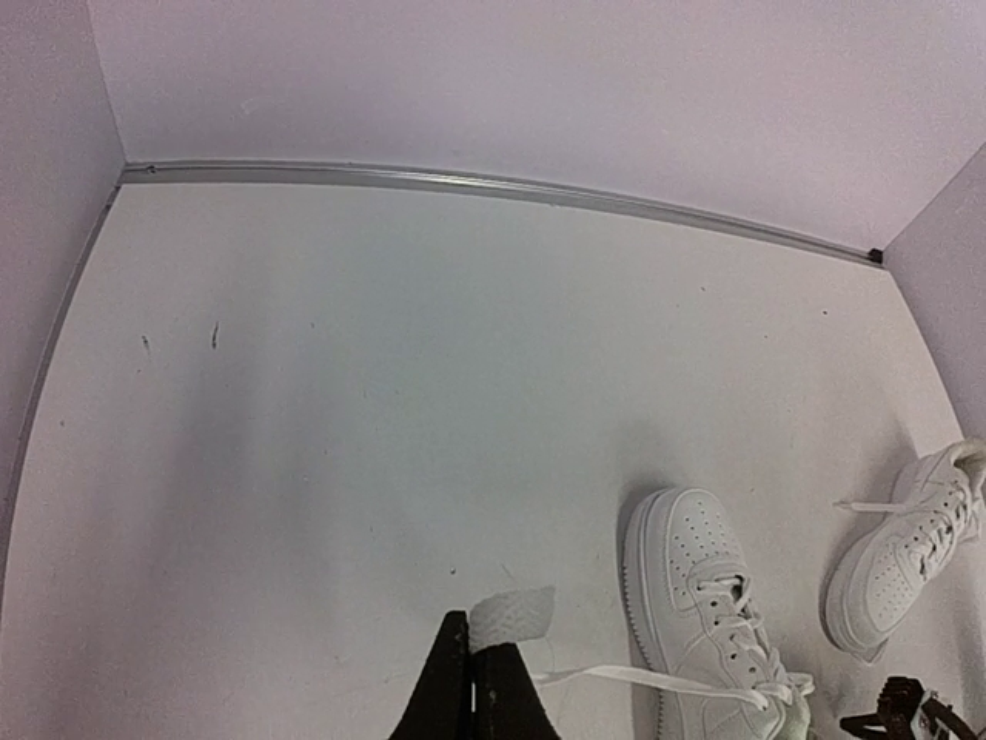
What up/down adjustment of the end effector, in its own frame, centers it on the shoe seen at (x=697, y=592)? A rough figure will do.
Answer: 18 cm down.
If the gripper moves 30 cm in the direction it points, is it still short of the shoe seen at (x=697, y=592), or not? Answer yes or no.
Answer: No.
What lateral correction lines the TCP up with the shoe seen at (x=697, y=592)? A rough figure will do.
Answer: 14 cm to the right.
